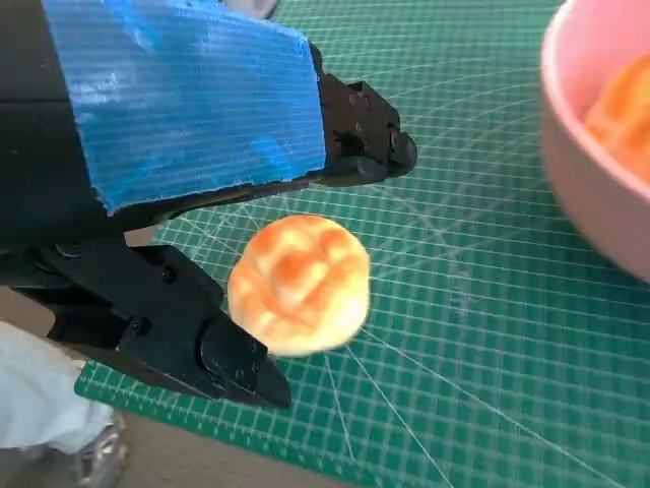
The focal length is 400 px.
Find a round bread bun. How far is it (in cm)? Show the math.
Pixel: (297, 282)
Edges: (228, 285), (369, 285)
Size in the image = 369 − 228 = 141 px
Real size ≈ 7.4 cm
Distance = focal length × real size / size in the image = 400 × 7.4 / 141 = 21.0 cm
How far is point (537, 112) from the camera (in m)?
0.276
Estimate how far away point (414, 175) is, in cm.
26.7
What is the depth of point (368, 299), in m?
0.213
